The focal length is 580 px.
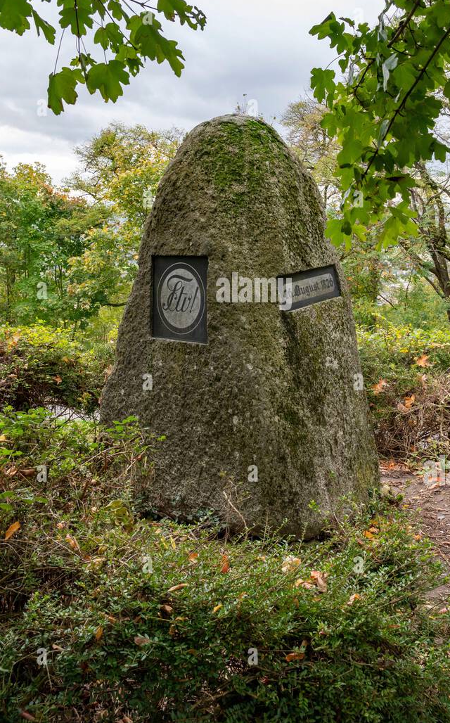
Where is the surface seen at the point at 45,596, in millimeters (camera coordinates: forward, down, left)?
(2384, 920, 704)

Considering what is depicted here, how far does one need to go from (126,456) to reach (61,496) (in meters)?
0.57

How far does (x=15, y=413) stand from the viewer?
12.5ft

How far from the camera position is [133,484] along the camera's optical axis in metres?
3.75

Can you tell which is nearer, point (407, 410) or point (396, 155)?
point (396, 155)

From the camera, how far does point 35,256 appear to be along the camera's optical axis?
22461 millimetres

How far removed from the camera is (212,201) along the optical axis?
4.35 metres

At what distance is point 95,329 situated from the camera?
14.3 m

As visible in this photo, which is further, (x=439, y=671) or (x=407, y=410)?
(x=407, y=410)

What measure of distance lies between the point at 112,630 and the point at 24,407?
5107 mm

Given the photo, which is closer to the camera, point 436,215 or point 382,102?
point 382,102

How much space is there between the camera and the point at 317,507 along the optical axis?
4007 mm

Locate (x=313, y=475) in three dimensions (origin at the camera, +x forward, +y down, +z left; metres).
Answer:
(4.26, 0.82, -0.65)

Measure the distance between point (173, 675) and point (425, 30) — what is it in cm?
292

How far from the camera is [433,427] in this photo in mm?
6703

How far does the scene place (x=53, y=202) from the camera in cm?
2302

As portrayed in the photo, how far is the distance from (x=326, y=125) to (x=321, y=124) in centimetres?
5

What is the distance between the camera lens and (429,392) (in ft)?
22.6

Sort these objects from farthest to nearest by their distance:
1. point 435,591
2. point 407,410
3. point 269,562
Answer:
point 407,410
point 435,591
point 269,562

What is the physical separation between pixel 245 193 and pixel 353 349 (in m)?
1.74

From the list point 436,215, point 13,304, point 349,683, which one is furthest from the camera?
point 13,304

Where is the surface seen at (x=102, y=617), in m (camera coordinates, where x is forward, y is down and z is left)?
(2.32, 0.98, 0.47)

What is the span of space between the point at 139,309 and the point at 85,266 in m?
11.1
